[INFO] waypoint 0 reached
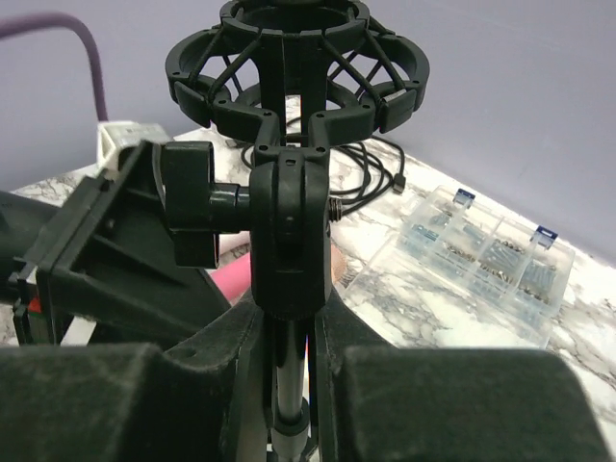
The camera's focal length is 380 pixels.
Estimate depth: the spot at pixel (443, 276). 47.4 centimetres
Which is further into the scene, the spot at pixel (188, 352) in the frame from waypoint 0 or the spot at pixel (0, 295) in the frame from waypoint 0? the spot at pixel (0, 295) in the frame from waypoint 0
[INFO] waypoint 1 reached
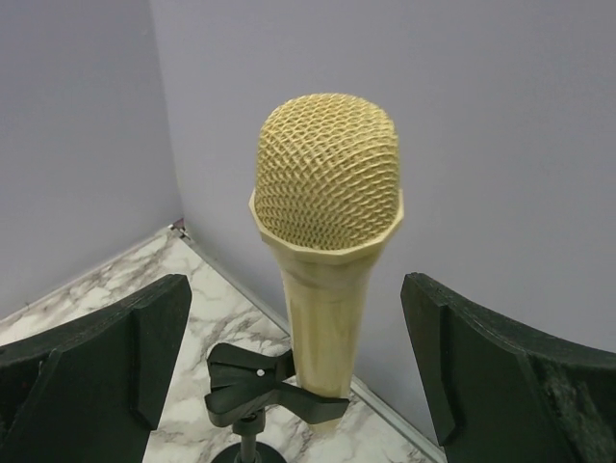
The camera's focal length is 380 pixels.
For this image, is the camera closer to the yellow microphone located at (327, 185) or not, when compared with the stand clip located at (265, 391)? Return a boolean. true
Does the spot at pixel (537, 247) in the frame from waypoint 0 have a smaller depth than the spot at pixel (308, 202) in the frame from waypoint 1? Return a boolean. false
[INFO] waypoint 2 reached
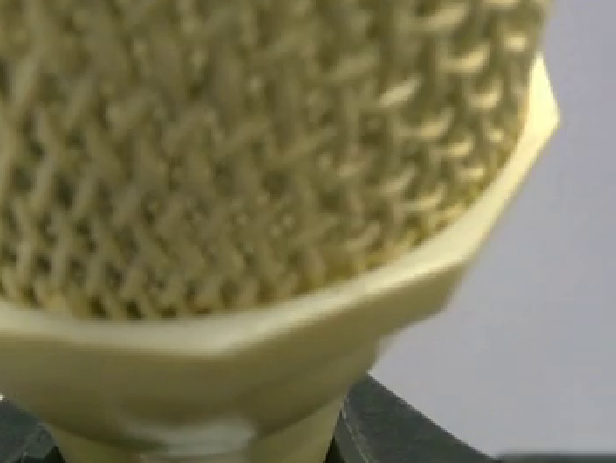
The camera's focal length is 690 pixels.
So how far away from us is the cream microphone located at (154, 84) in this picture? 4.5 centimetres
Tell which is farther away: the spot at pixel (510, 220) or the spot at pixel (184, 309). the spot at pixel (510, 220)
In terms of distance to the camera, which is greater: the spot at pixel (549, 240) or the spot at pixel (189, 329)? the spot at pixel (549, 240)
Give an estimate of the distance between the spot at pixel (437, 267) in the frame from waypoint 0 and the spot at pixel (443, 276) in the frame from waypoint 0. 1.4 centimetres
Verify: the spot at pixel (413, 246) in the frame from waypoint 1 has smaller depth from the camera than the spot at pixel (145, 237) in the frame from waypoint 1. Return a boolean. true
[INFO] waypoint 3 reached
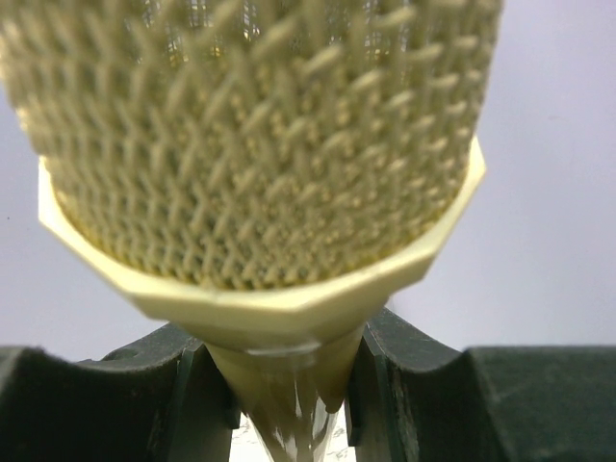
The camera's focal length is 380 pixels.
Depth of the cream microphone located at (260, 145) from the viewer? 4.9 centimetres
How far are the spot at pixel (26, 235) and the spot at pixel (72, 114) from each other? 71.8 centimetres
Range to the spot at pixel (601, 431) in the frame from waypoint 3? 3.0 centimetres
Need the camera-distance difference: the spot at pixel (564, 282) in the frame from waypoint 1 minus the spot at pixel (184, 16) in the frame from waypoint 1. -14.4 centimetres
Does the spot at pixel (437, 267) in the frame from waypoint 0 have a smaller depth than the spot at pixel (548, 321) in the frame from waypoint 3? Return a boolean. false
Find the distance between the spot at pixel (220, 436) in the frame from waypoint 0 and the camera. 5.9 centimetres
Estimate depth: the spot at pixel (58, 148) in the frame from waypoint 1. 47.8 centimetres
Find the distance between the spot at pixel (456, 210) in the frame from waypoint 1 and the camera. 33.2 centimetres
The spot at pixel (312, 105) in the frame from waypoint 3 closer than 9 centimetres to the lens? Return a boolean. true
